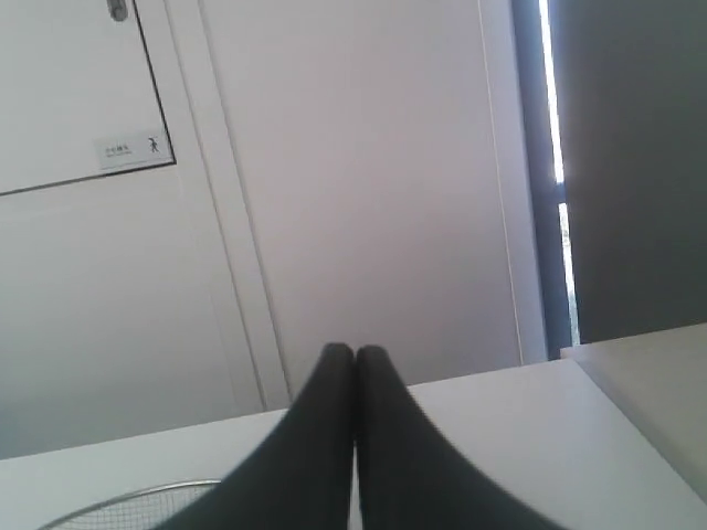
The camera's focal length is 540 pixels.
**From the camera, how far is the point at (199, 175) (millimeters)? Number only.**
1113

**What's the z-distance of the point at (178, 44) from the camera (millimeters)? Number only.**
1060

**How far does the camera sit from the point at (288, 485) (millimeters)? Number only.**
68

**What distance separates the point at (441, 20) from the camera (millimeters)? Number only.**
1045

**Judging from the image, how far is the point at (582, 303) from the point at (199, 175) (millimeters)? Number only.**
798

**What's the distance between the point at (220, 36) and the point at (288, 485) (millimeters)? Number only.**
1106

